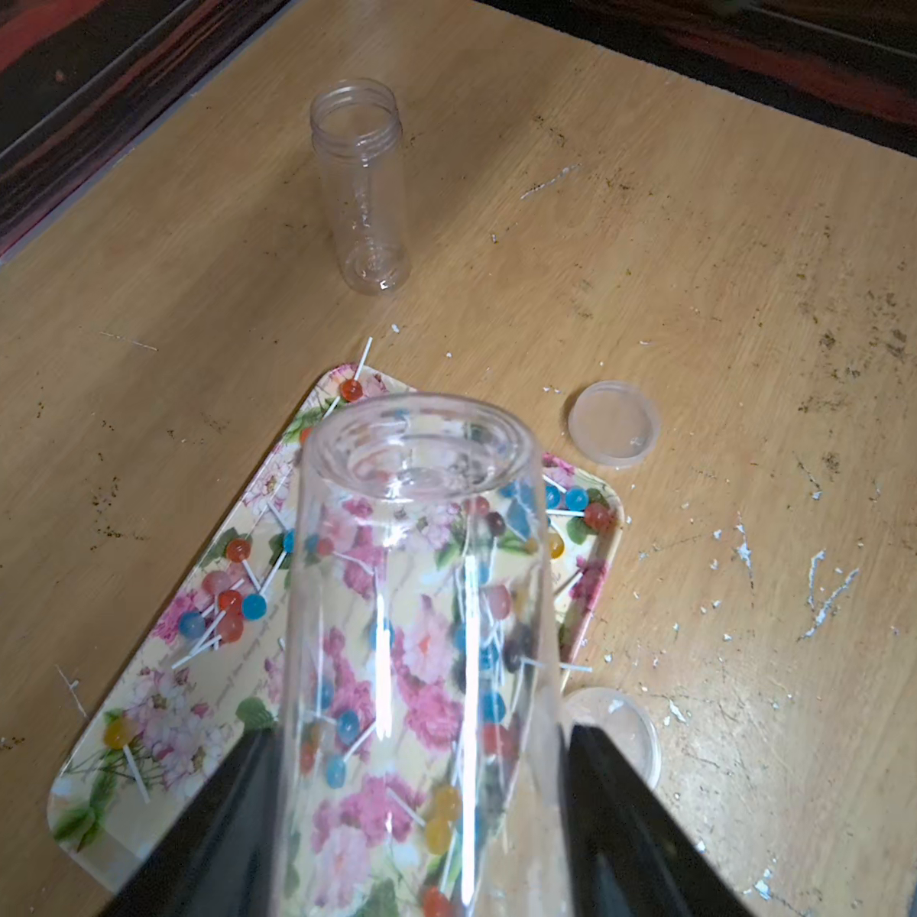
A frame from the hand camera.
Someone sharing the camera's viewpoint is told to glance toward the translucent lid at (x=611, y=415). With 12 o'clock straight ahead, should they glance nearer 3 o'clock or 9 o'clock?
3 o'clock
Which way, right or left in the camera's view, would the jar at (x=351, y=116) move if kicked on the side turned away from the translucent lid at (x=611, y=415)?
right
